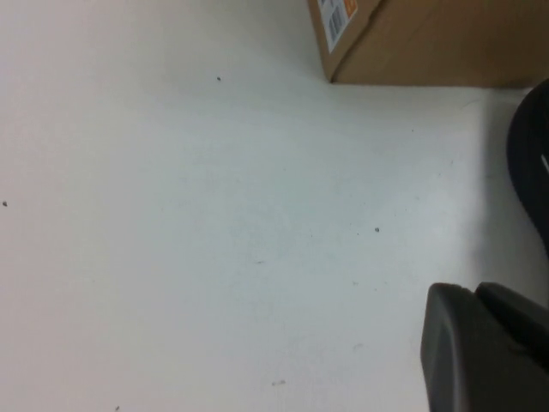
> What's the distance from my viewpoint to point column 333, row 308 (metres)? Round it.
Around 0.34 metres.
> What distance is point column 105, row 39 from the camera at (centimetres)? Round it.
Around 36 centimetres.
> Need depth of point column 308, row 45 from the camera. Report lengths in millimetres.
Around 414 millimetres.
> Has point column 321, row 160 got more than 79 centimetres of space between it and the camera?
No.
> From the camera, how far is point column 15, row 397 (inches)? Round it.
Around 11 inches.
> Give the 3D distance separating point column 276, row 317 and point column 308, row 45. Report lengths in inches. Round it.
Around 9 inches.
